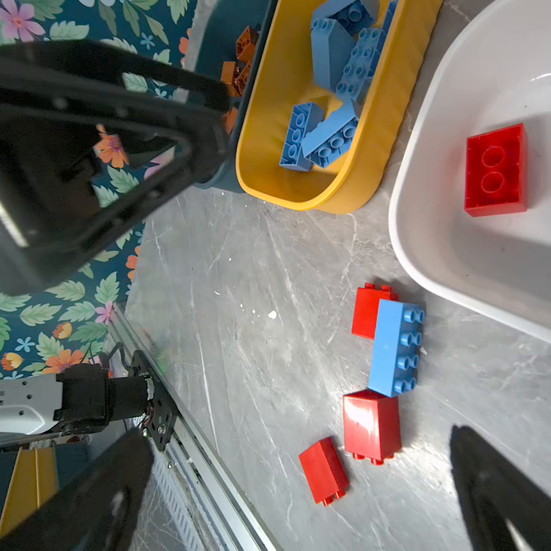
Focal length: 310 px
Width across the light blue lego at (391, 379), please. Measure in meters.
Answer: 0.034
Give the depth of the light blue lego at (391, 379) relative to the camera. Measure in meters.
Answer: 0.221
